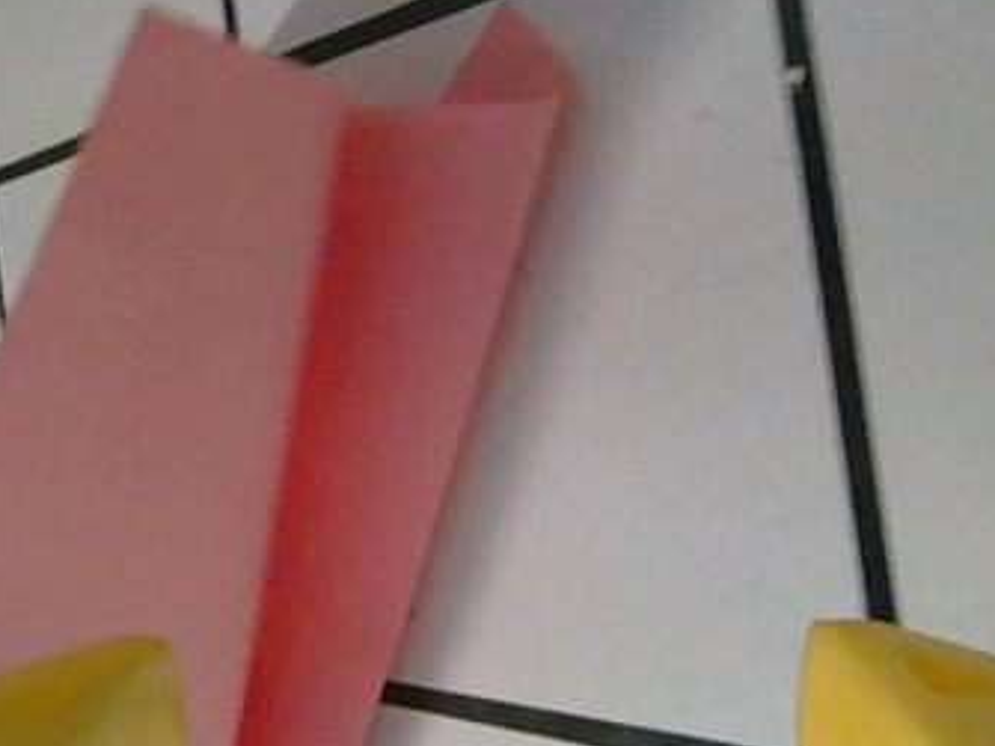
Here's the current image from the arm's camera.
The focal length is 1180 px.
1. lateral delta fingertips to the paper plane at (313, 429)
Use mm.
25 millimetres left
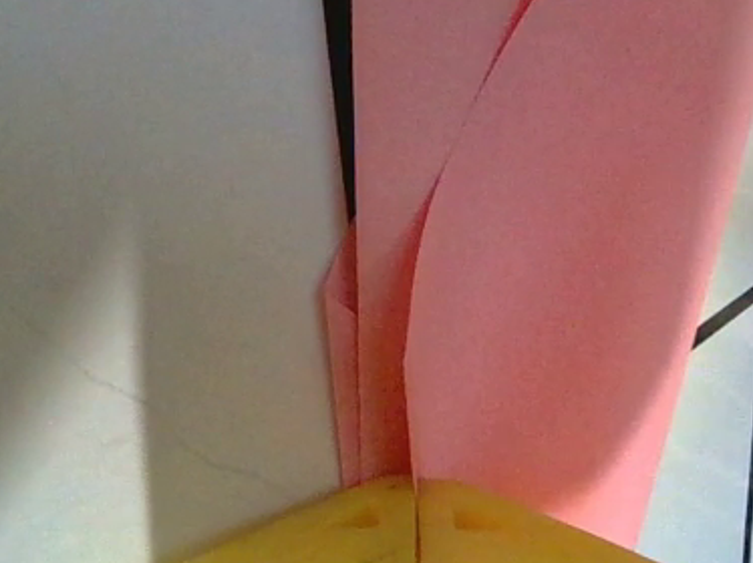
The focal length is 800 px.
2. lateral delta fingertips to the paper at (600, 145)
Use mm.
25 millimetres right
